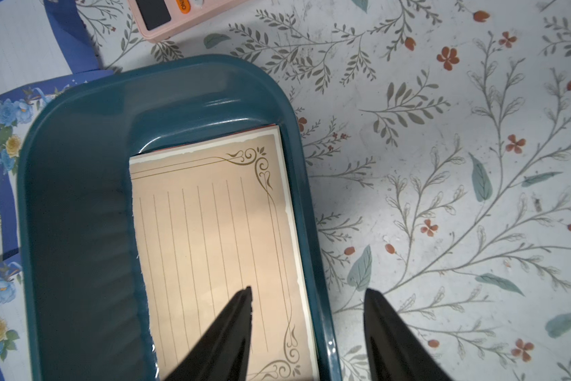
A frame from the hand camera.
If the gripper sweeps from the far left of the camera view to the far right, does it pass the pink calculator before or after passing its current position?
Before

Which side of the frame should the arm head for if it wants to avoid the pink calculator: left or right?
Right

